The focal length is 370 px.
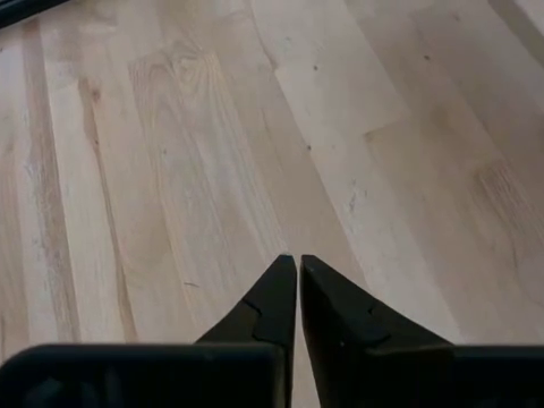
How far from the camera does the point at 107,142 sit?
35.9cm

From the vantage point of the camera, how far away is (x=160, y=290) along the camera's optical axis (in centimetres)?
30.1

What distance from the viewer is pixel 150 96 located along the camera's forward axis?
370 millimetres

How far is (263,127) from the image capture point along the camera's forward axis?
0.340 m

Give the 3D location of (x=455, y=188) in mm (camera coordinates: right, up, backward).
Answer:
(146, 12, -298)

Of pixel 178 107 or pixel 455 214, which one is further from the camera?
pixel 178 107

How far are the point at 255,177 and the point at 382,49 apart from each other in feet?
0.567

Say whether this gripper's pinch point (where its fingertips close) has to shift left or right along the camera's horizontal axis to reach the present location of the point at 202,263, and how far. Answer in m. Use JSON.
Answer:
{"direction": "left", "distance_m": 0.065}

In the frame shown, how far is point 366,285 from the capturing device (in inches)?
11.10

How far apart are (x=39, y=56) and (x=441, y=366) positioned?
0.510 m

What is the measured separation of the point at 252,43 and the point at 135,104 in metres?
0.135

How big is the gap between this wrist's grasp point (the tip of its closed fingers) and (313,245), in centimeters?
19.1

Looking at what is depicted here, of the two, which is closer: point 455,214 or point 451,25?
point 455,214

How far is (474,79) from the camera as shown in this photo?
32.7cm

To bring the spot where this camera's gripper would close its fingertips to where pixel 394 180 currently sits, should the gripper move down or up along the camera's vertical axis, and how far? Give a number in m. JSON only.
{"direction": "up", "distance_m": 0.039}

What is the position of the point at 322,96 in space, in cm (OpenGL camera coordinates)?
(4.6, 9.9, -34.2)

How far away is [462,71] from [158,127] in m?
0.285

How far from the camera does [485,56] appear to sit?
1.095 ft

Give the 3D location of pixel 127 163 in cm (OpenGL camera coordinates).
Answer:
(-13.9, 3.9, -34.7)

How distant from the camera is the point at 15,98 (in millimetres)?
396

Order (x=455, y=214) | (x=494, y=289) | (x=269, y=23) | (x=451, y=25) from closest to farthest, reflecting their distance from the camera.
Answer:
(x=494, y=289)
(x=455, y=214)
(x=451, y=25)
(x=269, y=23)

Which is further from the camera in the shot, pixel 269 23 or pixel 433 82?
pixel 269 23

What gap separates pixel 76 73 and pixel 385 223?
0.360 metres

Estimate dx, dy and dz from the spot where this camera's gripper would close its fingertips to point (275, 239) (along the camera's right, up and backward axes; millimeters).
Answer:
(-3, -10, -194)

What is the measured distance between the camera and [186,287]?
0.983 ft

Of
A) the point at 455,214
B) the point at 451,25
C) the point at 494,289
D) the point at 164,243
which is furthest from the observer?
the point at 451,25

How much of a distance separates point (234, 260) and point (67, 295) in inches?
5.93
